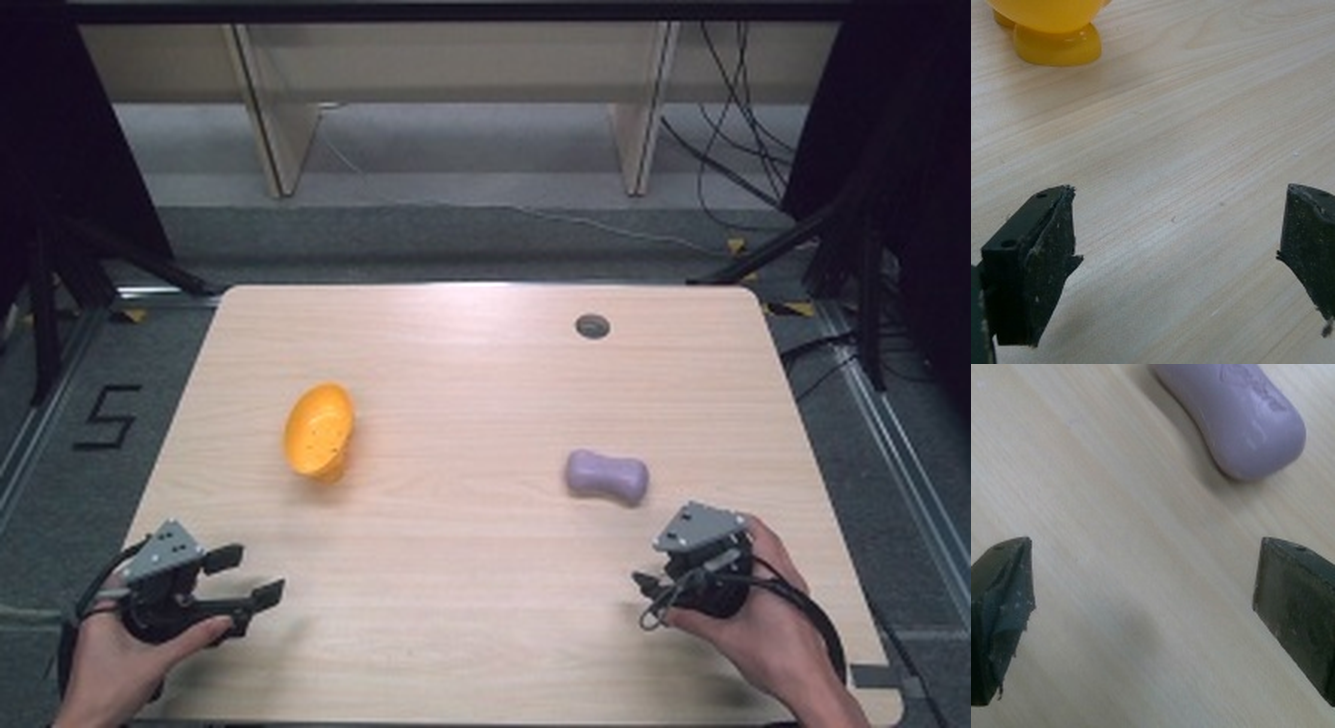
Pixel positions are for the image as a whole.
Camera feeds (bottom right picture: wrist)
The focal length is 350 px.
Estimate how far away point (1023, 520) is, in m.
0.145
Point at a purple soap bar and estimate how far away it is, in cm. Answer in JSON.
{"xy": [1229, 405], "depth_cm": 16.6}
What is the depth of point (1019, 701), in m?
0.123
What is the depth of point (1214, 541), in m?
0.161
